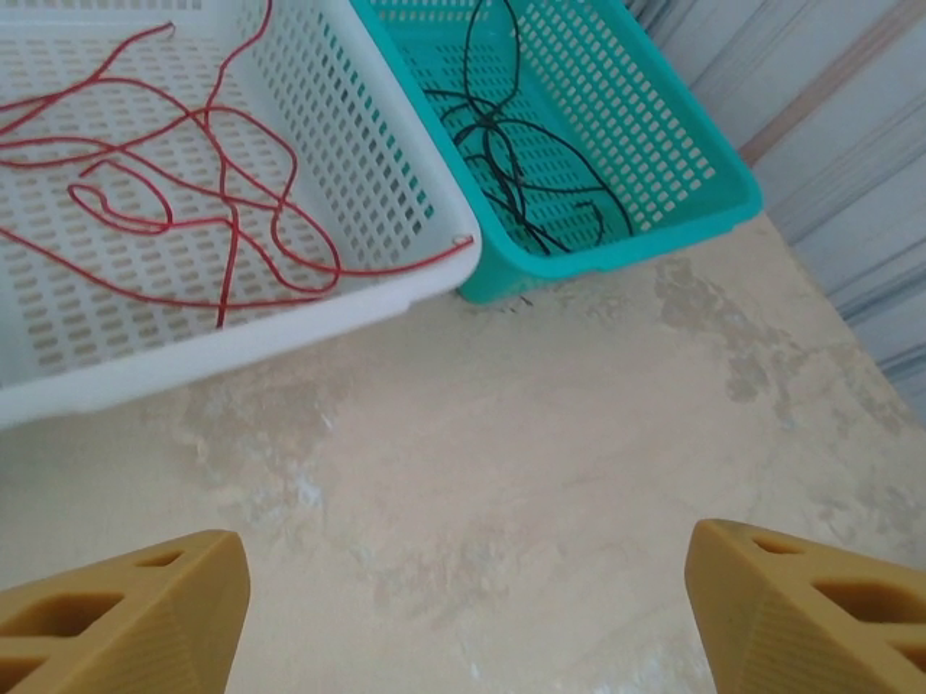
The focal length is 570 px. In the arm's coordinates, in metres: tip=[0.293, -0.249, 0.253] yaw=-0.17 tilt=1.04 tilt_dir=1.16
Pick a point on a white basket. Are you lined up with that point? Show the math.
White basket: pixel (84, 347)
Spot straight below the gripper: (284, 631)
Error right in the picture ≈ -0.127 m
Error up in the picture ≈ 0.130 m
Picture right, in the arm's axes = (cos(yaw), sin(yaw)) = (cos(-0.17), sin(-0.17)) = (0.986, -0.169)
Picture up, in the arm's axes = (-sin(yaw), cos(yaw)) = (0.169, 0.986)
Move = error right · picture right + error up · picture up = -0.127 · (0.986, -0.169) + 0.130 · (0.169, 0.986) = (-0.103, 0.150) m
Goal = tip + move = (0.293, -0.249) + (-0.103, 0.150) = (0.190, -0.099) m
Distance to move = √((-0.103)² + 0.150²) = 0.182 m
Lined up (within 0.02 m)? 0.182 ≥ 0.02, so no
